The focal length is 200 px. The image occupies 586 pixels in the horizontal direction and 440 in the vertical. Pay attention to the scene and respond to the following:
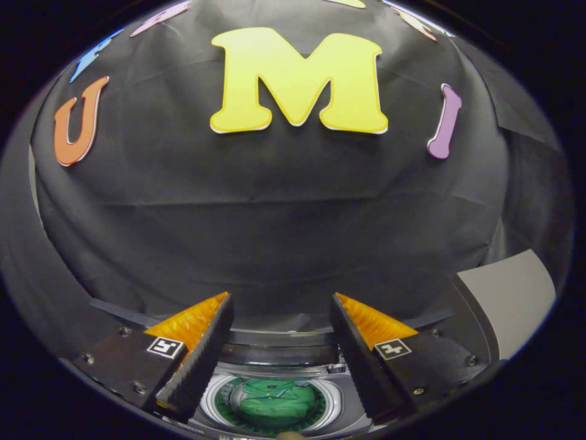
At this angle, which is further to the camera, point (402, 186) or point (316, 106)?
point (402, 186)

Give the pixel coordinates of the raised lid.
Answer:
(506,299)

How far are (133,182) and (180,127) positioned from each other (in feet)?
0.645

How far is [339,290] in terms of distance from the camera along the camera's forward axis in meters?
0.611

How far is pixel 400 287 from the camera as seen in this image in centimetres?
61.9

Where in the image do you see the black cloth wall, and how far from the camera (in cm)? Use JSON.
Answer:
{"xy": [268, 226], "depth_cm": 45.5}

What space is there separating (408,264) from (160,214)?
0.765 metres

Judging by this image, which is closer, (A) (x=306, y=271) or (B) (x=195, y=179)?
(B) (x=195, y=179)

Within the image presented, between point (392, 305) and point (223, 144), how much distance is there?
85.0 centimetres

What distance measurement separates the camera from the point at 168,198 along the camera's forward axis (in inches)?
15.23

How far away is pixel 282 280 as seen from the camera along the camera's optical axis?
21.99 inches

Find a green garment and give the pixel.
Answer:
[271, 403]

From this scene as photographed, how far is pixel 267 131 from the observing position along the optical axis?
13.47 inches

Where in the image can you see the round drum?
(210,400)

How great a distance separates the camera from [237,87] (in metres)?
0.280

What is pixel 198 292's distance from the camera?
1.857 feet

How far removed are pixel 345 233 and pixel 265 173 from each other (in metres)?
0.261

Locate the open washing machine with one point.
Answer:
(339, 400)

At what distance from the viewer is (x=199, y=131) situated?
1.052ft

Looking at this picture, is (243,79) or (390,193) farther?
(390,193)

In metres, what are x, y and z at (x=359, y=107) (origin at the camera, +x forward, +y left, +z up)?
(0.323, -0.138, 0.263)

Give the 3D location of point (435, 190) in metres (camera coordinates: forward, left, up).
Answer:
(0.448, -0.410, 0.096)
